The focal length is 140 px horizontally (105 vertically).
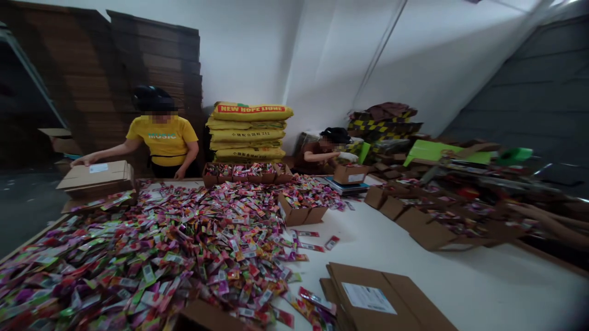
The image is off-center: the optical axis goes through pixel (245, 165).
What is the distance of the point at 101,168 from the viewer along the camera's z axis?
32.11 inches

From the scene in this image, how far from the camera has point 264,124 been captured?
1.730 metres

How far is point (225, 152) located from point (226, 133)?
1.051 ft

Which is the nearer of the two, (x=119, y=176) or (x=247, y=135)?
(x=119, y=176)

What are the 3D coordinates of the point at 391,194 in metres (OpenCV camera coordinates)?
(1.002, 0.261, 0.985)

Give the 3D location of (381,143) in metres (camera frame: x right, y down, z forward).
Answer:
(2.686, -0.586, 2.841)

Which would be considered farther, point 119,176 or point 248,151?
point 248,151

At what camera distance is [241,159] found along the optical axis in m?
1.995

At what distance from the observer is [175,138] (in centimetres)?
101.8

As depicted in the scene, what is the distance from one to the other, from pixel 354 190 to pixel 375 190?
0.131 m

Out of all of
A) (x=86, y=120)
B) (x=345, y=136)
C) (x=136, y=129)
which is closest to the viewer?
(x=136, y=129)

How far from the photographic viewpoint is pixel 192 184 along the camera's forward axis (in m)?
1.222

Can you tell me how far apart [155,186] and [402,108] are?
386.3 cm

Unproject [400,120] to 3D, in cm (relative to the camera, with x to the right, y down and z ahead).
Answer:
(280.0, -108.5, 259.5)

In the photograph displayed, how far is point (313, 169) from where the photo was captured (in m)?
1.554

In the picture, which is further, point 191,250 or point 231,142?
point 231,142

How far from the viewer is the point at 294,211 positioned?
76.0 centimetres

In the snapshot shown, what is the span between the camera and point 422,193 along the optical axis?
1.072 meters

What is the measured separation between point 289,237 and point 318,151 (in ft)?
3.291

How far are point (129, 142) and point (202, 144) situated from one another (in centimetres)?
105.5

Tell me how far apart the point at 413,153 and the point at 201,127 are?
13.384ft

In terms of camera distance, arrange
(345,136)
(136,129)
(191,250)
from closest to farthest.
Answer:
1. (191,250)
2. (136,129)
3. (345,136)

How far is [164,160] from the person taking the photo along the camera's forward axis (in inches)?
43.85
